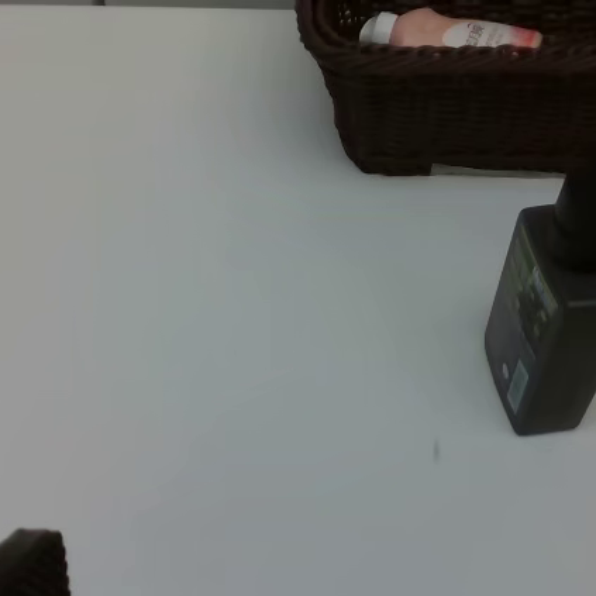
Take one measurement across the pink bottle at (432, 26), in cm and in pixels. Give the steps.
Actual span ≈ 11.1 cm
Endpoints: (364, 25), (532, 29)
Span in the image = sqrt((532 - 364)^2 + (29 - 25)^2) = 168 px
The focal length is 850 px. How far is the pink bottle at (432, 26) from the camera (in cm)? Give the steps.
Distance from the camera = focal length * actual span / span in the image = 850 * 11.1 / 168 = 56.2 cm
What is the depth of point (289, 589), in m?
0.381
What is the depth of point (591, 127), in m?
0.505
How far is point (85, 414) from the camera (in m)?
0.439
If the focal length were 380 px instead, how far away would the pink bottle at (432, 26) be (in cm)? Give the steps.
Distance from the camera = focal length * actual span / span in the image = 380 * 11.1 / 168 = 25.1 cm
